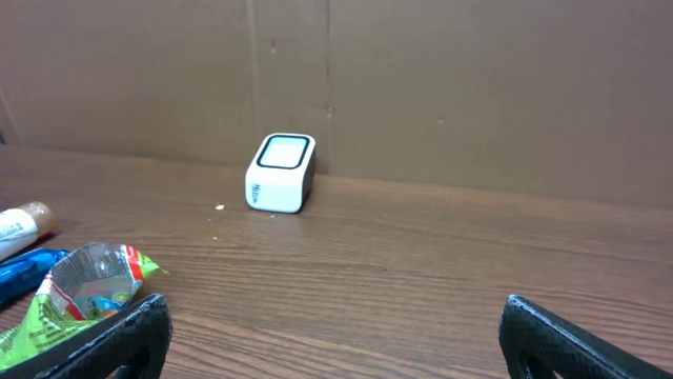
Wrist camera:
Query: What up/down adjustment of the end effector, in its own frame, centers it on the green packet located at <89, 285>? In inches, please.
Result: 5.4in down
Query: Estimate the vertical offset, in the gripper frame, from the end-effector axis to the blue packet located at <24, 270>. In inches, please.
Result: 6.0in down
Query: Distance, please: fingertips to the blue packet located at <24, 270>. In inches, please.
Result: 16.3in
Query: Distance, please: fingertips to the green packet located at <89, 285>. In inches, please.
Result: 12.2in
